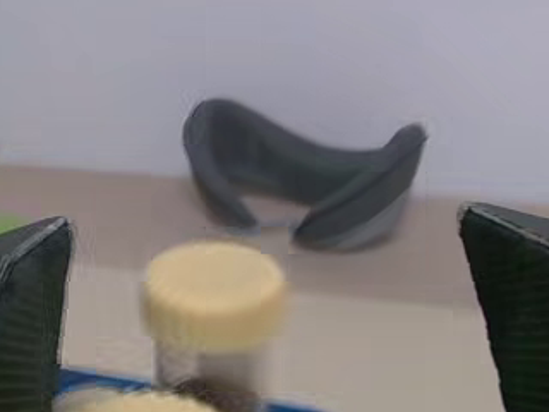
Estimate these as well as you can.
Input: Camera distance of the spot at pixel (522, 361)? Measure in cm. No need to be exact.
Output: 9 centimetres
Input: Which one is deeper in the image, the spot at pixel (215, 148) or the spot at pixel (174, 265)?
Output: the spot at pixel (215, 148)
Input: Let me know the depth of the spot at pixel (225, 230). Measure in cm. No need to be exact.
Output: 48 centimetres
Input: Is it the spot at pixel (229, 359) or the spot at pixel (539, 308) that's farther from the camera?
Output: the spot at pixel (229, 359)
